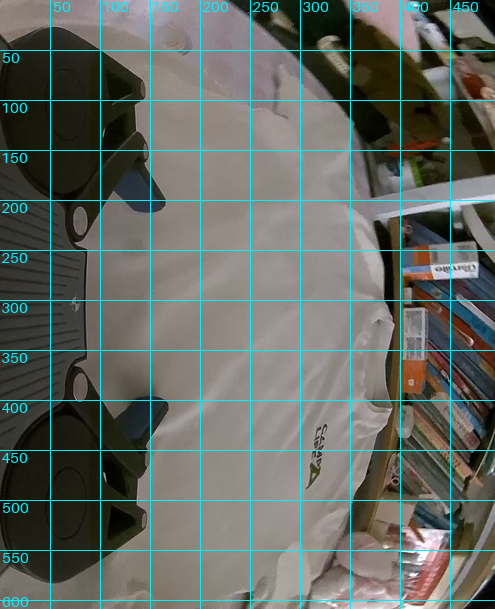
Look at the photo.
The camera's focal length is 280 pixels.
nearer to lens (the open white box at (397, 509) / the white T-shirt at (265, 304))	white T-shirt
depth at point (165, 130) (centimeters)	15.7
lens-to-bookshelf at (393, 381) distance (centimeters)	40.6
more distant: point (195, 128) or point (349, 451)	point (349, 451)
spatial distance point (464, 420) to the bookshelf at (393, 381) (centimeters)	17.5
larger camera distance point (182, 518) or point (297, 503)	point (297, 503)
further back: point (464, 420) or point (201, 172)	point (464, 420)
